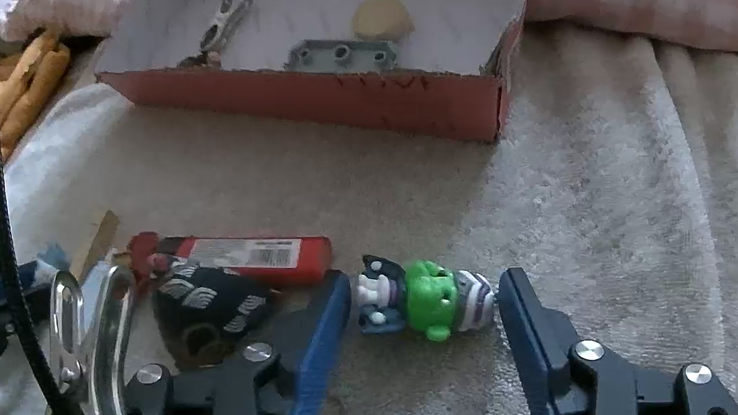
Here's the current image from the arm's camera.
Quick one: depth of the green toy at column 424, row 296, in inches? The green toy at column 424, row 296 sits about 4 in away.
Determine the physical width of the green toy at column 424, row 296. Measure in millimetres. Best guess: 22 mm.
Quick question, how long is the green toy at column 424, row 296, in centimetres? Looks like 4 cm.
